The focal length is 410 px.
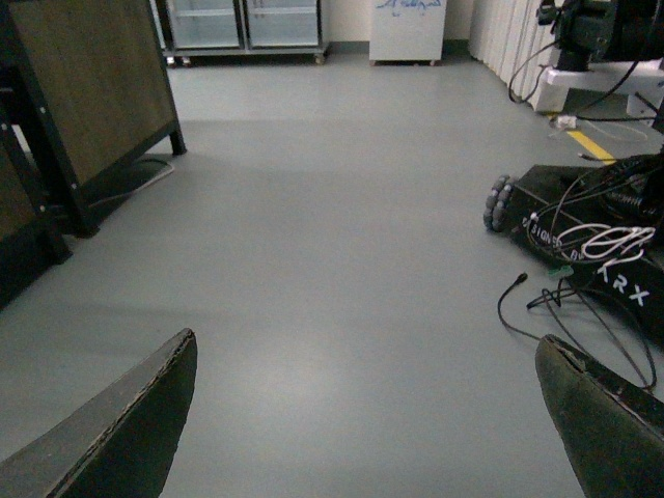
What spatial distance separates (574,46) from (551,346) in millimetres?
1038

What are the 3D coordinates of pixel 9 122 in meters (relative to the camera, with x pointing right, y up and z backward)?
(-0.760, 0.309, -0.965)

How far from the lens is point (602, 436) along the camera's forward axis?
78mm

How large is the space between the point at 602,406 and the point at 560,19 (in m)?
1.086

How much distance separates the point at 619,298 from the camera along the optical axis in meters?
0.793

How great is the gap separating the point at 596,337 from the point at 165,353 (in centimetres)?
92.1

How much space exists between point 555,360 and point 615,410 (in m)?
0.018

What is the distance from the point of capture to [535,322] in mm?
848

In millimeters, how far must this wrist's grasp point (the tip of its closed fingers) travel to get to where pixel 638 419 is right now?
54

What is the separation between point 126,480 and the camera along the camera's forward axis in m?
0.072

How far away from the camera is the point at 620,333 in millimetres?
816

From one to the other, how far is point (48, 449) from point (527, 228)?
105.6 cm

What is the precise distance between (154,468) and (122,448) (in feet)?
0.045

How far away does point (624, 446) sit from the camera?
73 mm

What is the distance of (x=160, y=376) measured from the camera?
0.264 ft

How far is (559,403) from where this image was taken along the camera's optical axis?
0.090m

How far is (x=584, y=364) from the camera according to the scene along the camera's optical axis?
0.084 metres

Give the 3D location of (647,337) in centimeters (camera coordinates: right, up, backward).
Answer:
(58.7, -15.6, -76.1)

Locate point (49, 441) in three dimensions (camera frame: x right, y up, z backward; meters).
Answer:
(-0.045, -0.030, -0.064)
